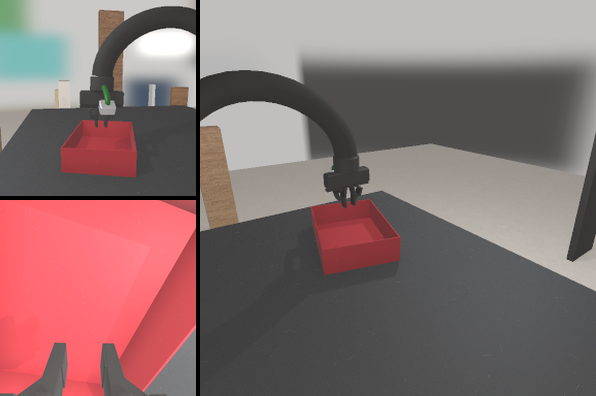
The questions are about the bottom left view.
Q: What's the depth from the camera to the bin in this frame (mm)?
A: 173
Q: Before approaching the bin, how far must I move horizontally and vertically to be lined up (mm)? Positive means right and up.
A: -6, 3
